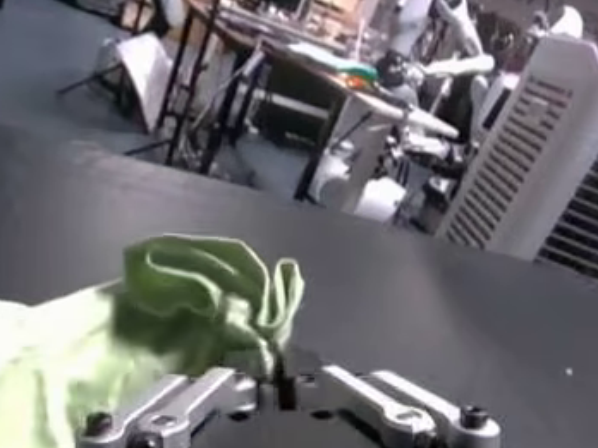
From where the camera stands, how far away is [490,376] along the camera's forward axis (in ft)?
1.662

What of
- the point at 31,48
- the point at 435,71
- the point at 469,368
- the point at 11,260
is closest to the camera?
the point at 11,260

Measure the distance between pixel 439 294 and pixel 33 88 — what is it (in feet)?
10.110

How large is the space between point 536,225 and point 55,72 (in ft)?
10.337

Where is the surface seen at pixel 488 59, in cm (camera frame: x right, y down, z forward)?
(84.8, -74.2, 262.7)

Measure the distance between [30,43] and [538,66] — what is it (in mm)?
3569

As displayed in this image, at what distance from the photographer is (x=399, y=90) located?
2.709 m

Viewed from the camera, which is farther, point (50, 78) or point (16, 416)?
point (50, 78)

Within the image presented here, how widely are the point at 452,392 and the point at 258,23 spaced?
8.933ft

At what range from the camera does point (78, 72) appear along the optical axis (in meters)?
3.686

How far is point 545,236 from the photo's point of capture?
1.363 m

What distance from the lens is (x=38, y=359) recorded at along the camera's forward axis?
0.280 meters

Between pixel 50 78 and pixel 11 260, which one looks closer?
pixel 11 260

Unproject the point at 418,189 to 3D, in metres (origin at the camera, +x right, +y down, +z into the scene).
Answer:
(0.708, -0.206, 3.481)

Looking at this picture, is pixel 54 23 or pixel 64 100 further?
pixel 54 23

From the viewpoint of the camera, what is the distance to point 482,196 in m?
1.586

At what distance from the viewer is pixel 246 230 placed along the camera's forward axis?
0.566 metres

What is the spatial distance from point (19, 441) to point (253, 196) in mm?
434

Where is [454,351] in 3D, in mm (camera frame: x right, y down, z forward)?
(138, 114, 522)

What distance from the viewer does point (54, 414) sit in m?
0.258

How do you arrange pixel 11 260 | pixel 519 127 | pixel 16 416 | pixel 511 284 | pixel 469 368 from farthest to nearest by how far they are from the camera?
pixel 519 127
pixel 511 284
pixel 469 368
pixel 11 260
pixel 16 416

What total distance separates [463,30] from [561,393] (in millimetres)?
2454

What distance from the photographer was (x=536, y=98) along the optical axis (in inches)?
58.20
